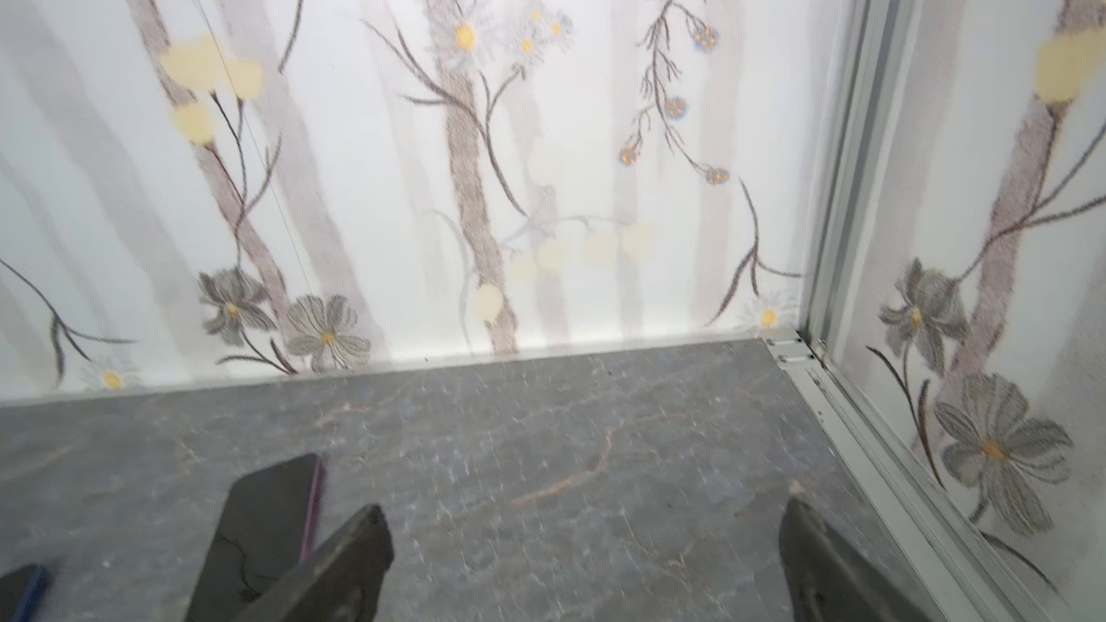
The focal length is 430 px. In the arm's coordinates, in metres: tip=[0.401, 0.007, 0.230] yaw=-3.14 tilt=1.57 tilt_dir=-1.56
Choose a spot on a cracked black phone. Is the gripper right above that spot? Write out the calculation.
Cracked black phone: at (256, 531)
Where the gripper would land: below the picture
Gap right in the picture ≈ -0.273 m
Gap up in the picture ≈ 0.160 m
Picture right, in the arm's axes = (cos(yaw), sin(yaw)) = (cos(-3.14), sin(-3.14)) = (-1.000, -0.002)
Picture up, in the arm's axes = (-sin(yaw), cos(yaw)) = (0.002, -1.000)
Move = gap right * picture right + gap up * picture up = -0.273 * (-1.000, -0.002) + 0.160 * (0.002, -1.000) = (0.273, -0.159) m
New position = tip + move = (0.401, 0.007) + (0.273, -0.159) = (0.674, -0.152) m
Distance to move = sqrt(0.273^2 + (-0.159)^2) = 0.316 m
Lined up (within 0.02 m)? 0.316 >= 0.02, so no
